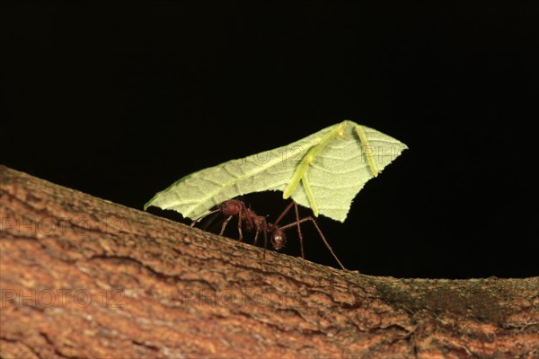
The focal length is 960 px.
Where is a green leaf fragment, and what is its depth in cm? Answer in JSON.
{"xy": [291, 172], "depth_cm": 8.0}
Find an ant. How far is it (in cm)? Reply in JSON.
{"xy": [264, 224], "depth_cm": 9.7}
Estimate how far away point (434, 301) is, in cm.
7.3
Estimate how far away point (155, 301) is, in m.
0.066
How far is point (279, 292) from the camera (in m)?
0.070
